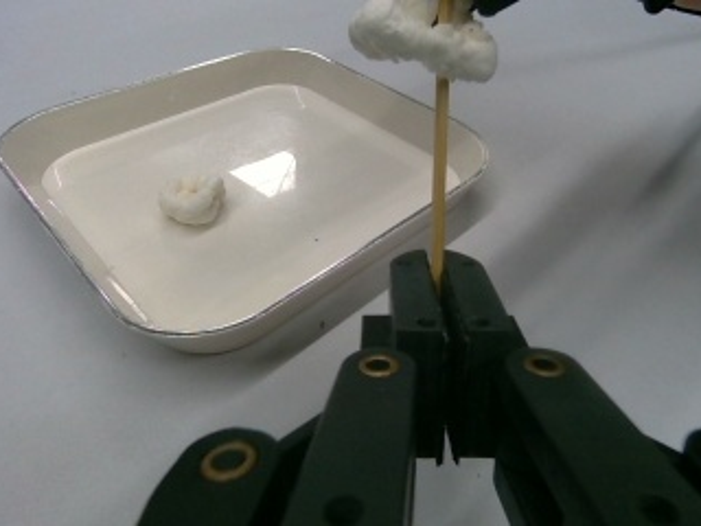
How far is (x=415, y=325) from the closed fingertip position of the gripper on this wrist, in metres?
0.04

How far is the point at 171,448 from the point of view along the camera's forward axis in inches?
4.83

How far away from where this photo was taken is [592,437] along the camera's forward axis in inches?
2.04

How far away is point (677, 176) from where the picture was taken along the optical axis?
208mm

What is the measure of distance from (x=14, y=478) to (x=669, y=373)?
0.582 feet

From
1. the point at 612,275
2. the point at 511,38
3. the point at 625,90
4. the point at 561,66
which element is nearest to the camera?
the point at 612,275

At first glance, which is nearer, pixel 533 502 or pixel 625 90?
pixel 533 502

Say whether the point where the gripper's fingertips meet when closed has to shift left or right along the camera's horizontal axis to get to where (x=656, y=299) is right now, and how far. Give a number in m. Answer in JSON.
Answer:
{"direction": "right", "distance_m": 0.088}

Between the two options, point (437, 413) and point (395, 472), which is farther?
point (437, 413)

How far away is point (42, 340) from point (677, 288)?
208 mm

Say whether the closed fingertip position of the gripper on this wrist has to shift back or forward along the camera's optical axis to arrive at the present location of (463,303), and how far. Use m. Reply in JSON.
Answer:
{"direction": "back", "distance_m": 0.034}

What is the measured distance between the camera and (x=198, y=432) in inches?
4.94

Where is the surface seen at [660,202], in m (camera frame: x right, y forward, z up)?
(0.132, 0.194, 0.026)

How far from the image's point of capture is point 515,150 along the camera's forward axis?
22.3cm

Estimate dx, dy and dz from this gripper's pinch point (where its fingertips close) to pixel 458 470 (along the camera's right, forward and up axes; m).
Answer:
(0.010, 0.003, -0.043)

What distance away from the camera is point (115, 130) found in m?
0.22

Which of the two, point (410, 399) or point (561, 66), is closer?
point (410, 399)

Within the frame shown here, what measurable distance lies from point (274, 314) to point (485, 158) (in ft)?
0.34

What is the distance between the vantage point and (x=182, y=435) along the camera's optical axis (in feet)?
0.41

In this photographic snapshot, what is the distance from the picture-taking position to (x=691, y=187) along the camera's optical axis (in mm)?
202

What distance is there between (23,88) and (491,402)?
292mm

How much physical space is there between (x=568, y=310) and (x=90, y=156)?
202mm

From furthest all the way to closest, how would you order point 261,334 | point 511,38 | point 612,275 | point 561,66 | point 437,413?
1. point 511,38
2. point 561,66
3. point 612,275
4. point 261,334
5. point 437,413

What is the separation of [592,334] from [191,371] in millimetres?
123

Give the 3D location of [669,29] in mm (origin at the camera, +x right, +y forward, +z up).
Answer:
(242, 344, 178)

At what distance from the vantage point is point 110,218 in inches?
7.21

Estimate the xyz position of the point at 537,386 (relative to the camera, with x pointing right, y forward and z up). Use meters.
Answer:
(0.024, 0.060, -0.016)
